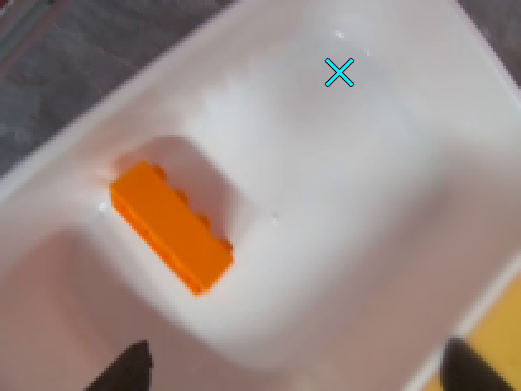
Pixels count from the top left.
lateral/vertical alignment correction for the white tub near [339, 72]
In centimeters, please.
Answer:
2.9 cm to the right and 4.0 cm up
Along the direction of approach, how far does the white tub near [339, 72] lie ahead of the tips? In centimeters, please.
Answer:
Approximately 15.1 cm
